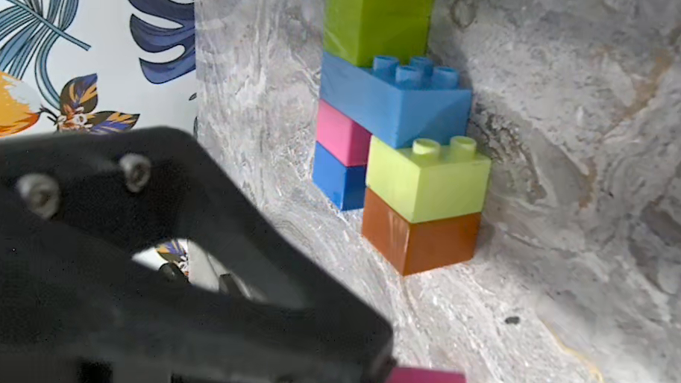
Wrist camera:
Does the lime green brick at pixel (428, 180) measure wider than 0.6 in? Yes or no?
Yes.
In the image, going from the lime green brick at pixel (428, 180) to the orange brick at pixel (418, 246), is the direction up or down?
Down.
